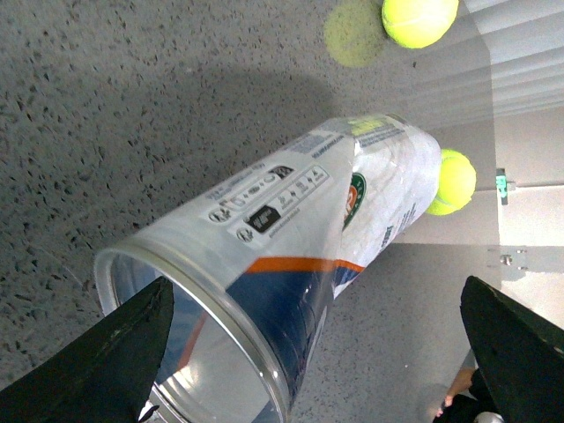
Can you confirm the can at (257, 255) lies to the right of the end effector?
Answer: no
